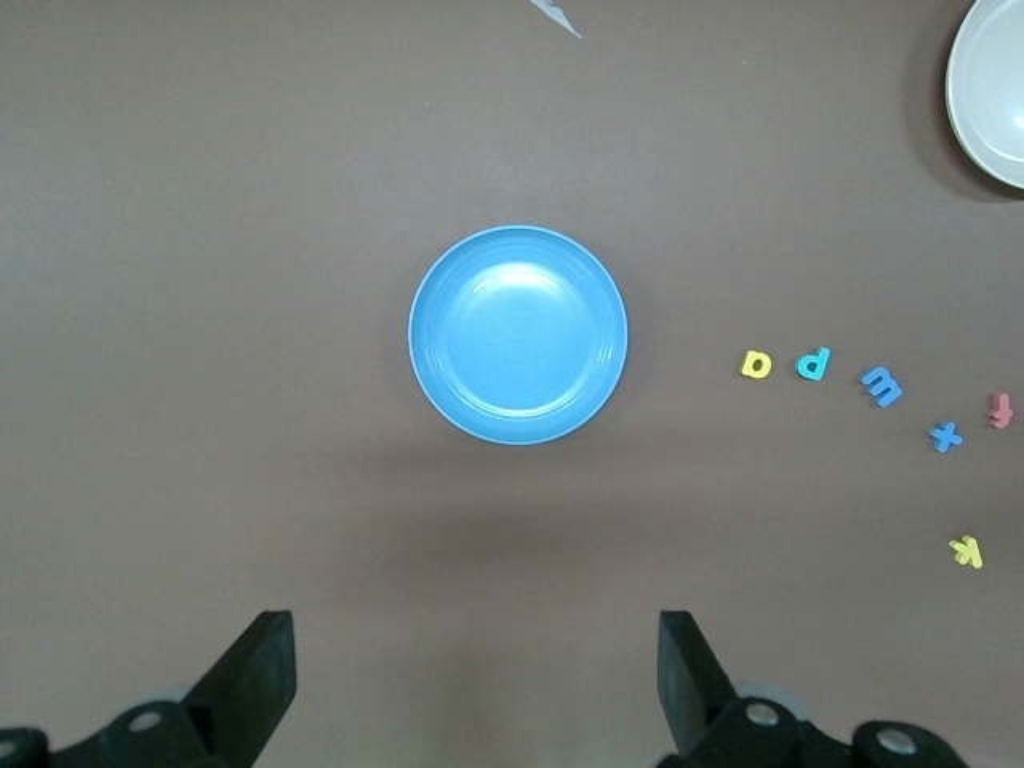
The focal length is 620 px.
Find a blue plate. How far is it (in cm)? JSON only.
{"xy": [517, 319], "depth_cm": 57.1}
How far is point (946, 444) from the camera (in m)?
0.588
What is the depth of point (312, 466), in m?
0.601
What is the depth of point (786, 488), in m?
0.600
